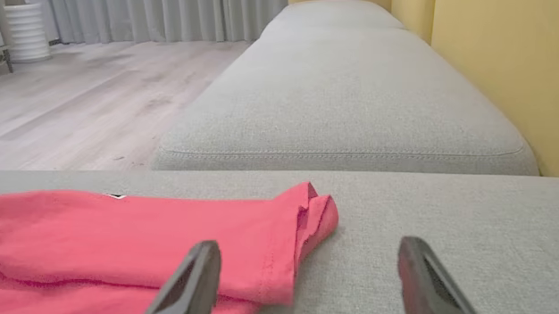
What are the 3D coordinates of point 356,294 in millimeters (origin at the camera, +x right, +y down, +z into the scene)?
(45, 80, 244)

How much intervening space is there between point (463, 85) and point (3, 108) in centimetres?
211.1

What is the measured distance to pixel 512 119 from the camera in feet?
2.375

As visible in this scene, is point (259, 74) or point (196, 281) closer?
point (196, 281)

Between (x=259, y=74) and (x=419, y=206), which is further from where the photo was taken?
(x=259, y=74)

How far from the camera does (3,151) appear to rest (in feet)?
5.269

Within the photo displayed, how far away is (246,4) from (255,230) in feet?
12.035

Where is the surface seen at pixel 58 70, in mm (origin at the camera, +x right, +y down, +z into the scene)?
(-1388, -538, 2922)

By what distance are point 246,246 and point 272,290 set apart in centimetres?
3.9

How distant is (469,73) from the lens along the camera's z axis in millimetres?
1015

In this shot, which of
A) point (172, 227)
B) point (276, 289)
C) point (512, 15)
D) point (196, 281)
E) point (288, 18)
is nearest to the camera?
point (196, 281)

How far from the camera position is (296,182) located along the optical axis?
1.333 ft

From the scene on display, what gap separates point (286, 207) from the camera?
0.304 meters

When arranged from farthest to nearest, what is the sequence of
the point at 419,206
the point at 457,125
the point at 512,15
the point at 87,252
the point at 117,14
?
the point at 117,14 → the point at 512,15 → the point at 457,125 → the point at 419,206 → the point at 87,252

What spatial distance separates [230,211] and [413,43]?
1.021 meters

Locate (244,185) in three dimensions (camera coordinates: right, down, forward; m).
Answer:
(-0.032, 0.026, 0.401)

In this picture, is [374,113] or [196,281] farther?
[374,113]

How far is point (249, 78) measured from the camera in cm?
85.1

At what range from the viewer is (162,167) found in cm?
62.3

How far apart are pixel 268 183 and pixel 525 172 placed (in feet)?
1.248

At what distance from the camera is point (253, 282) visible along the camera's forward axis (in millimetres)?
226

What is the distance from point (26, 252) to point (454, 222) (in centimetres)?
28.5

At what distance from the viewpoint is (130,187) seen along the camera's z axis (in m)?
0.404
